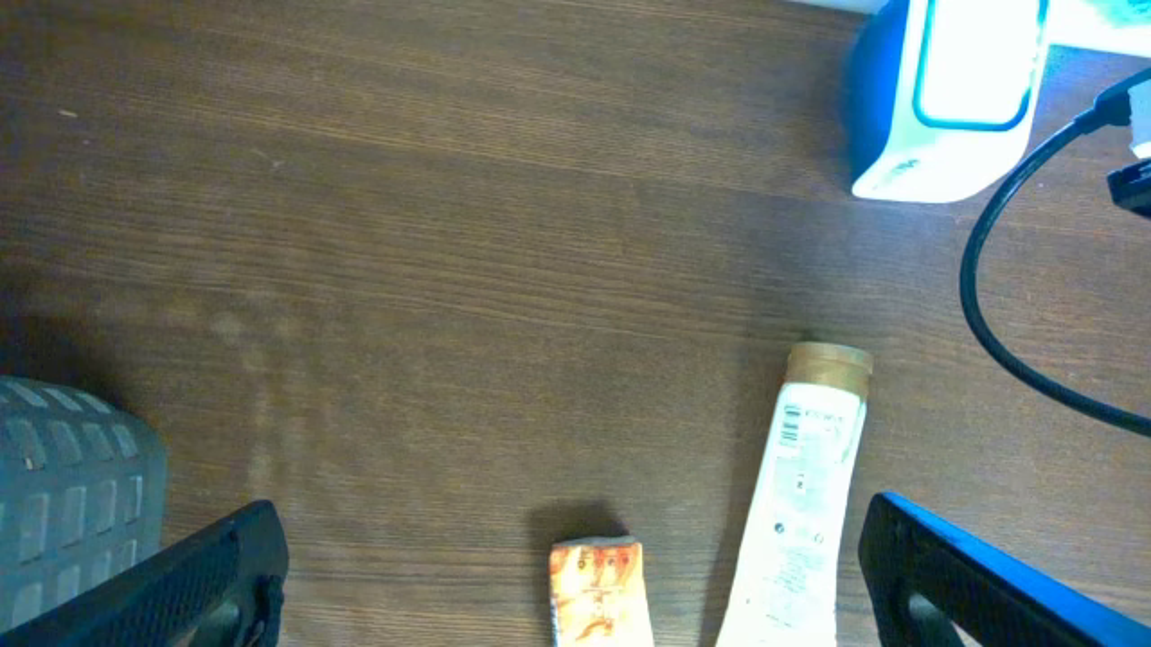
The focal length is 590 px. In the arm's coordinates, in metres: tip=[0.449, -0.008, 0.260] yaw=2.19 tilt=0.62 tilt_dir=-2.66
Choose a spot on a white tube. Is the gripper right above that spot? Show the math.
White tube: pixel (781, 604)
Spot straight below the gripper: (532, 449)
Error right in the picture ≈ 0.146 m
Error up in the picture ≈ -0.088 m
Picture right, in the arm's axes = (cos(yaw), sin(yaw)) = (cos(2.19), sin(2.19)) = (-0.580, 0.814)
Picture up, in the arm's axes = (-sin(yaw), cos(yaw)) = (-0.814, -0.580)
Move = error right × picture right + error up × picture up = 0.146 × (-0.580, 0.814) + (-0.088) × (-0.814, -0.580) = (-0.013, 0.170) m
New position = tip + move = (0.449, -0.008) + (-0.013, 0.170) = (0.436, 0.162) m
Distance to move = √((-0.013)² + 0.170²) = 0.170 m
Lined up (within 0.02 m)? 0.170 ≥ 0.02, so no
